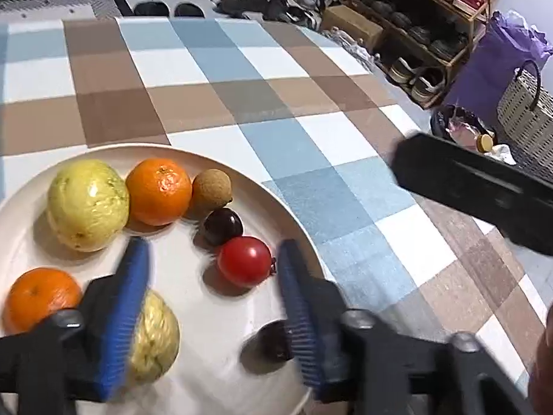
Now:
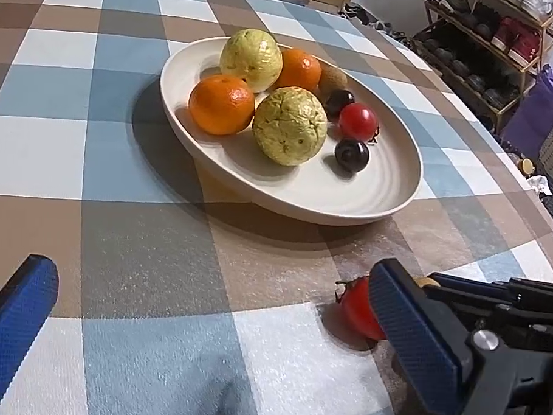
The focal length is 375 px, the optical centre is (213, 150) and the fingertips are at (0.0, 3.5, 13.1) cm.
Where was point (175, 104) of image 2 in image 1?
out of view
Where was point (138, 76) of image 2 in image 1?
out of view
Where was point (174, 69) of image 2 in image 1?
out of view
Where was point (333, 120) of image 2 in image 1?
[212, 254]
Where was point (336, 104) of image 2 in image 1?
[217, 231]
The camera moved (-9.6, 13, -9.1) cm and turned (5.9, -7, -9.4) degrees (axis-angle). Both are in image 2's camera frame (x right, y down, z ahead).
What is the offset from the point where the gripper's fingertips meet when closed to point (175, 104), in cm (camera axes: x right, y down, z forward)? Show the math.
Match in image 1: out of view, so can't triangulate
Depth ≈ 28.8 cm
Right of the camera = (x - centre x) × depth / focal length = (175 - 213) × 28.8 / 375 = -2.9 cm
Down from the camera = (y - centre y) × depth / focal length = (104 - 150) × 28.8 / 375 = -3.5 cm
Offset = (right, down, depth) - fingertips = (-2.9, -3.5, 28.8) - (0.0, 3.5, 13.1) = (-2.9, -7.0, 15.7) cm
If I closed now, would that point be between the fingertips? no
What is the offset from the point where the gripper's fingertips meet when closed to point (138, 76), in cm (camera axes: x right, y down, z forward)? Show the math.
Match in image 1: out of view, so can't triangulate
Depth ≈ 32.8 cm
Right of the camera ≈ -6.7 cm
Down from the camera ≈ -6.6 cm
Offset = (right, down, depth) - fingertips = (-6.7, -6.6, 32.8) - (0.0, 3.5, 13.1) = (-6.7, -10.1, 19.7) cm
If I closed now, would that point be between the fingertips? no
